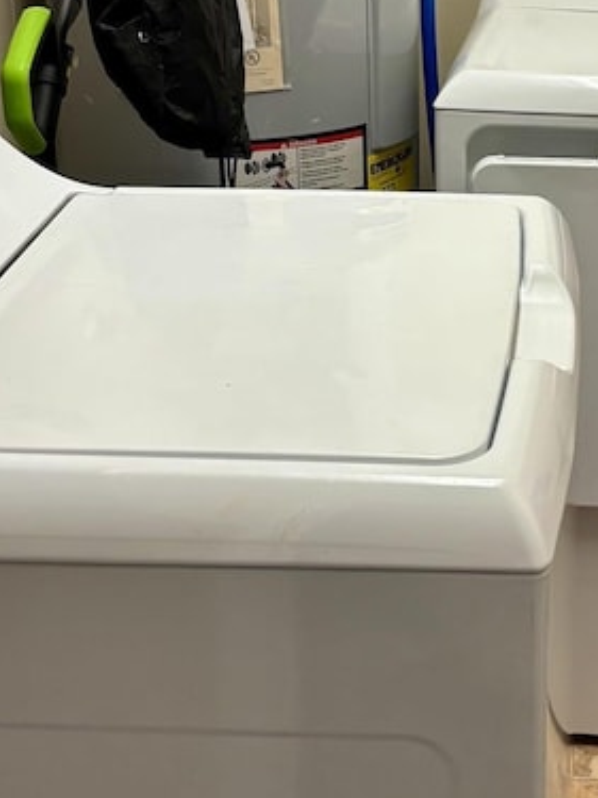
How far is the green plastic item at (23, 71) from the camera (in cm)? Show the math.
Opposite edges: (28, 7), (23, 153)
Actual size ≈ 15.4 cm
Size in pixels = √((28 − 23)² + (153 − 7)²) = 146 px
Focal length ≈ 1680 px
Distance = focal length × actual size ÷ size in pixels = 1680 × 15.4 ÷ 146 = 177.2 cm
